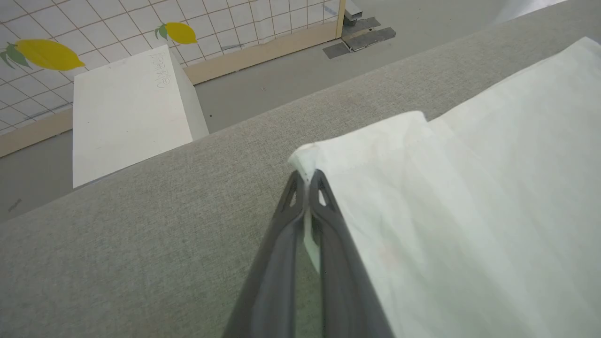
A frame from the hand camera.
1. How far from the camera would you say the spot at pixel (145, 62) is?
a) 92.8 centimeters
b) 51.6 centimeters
b
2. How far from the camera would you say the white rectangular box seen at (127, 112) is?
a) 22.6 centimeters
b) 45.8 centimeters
b
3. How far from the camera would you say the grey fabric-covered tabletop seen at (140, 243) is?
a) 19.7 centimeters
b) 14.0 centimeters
b
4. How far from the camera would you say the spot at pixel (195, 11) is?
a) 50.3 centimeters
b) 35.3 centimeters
a
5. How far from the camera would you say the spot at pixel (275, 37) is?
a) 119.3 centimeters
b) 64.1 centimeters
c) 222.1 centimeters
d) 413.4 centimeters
b
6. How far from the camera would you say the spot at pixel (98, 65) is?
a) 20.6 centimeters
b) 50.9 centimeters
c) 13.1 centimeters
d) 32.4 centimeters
b
